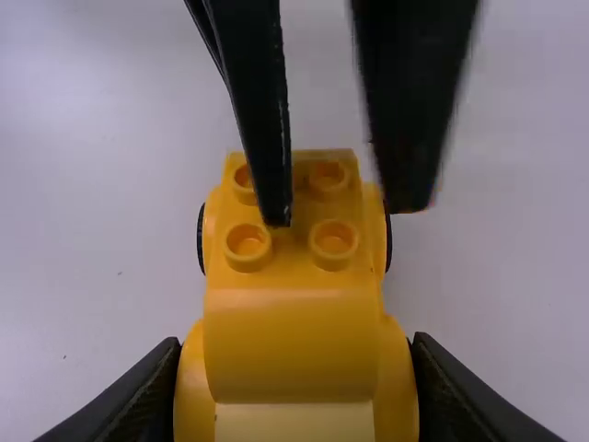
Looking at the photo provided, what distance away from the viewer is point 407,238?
136 mm

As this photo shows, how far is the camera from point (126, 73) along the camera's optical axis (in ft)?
0.67

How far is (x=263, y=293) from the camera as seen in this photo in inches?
2.83

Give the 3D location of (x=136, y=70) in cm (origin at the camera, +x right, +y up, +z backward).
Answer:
(-9.1, 8.9, -20.6)

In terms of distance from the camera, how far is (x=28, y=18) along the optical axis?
0.807ft

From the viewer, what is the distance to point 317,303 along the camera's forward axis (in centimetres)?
7.1

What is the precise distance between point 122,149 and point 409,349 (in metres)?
0.15

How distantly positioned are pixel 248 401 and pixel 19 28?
0.958 ft

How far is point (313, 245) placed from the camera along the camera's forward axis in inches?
2.91

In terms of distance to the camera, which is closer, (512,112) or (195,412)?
(195,412)

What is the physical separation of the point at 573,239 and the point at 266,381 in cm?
12.8

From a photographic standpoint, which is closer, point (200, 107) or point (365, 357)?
point (365, 357)

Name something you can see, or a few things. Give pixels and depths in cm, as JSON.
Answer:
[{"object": "car", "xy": [292, 332], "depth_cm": 7.0}]

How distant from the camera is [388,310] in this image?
0.393 ft

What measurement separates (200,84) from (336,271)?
6.36 inches

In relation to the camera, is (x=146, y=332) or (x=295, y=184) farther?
(x=146, y=332)

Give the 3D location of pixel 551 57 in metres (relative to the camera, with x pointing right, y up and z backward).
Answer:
(0.143, 0.094, -0.200)

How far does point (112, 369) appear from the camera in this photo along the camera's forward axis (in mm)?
112
